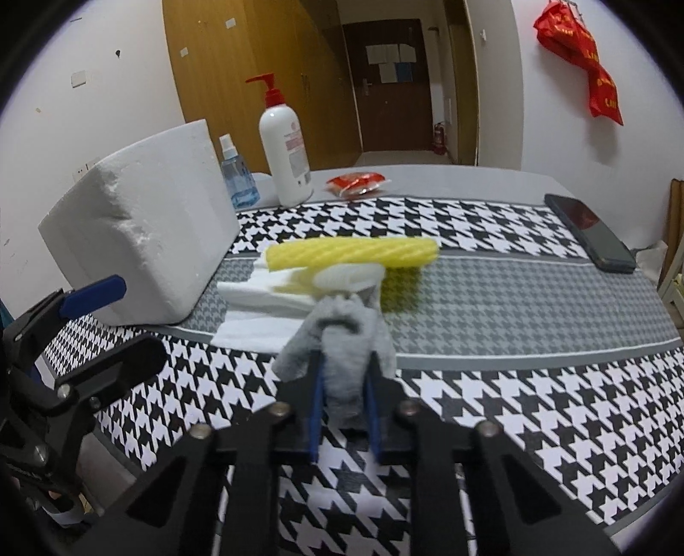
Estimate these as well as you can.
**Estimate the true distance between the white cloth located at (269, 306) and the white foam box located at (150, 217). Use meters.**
0.126

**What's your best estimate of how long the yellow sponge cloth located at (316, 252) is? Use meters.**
0.115

